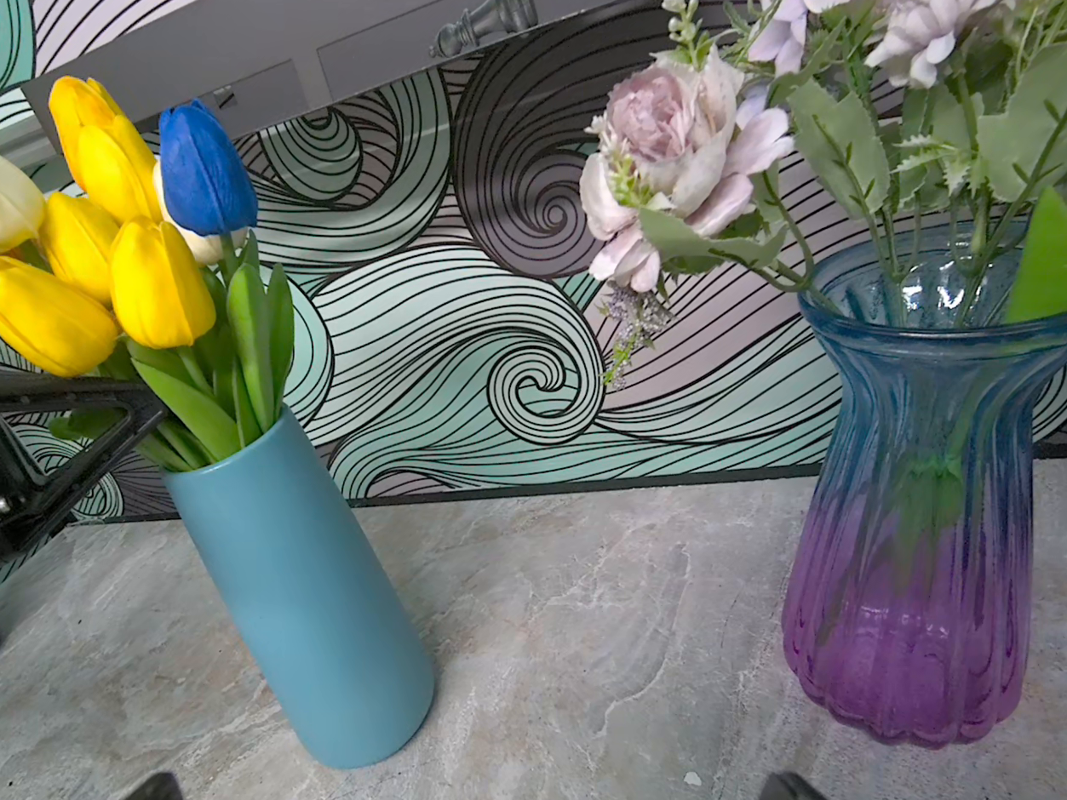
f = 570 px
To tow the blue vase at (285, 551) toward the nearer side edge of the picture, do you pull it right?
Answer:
no
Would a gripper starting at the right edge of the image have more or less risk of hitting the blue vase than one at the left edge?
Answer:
less
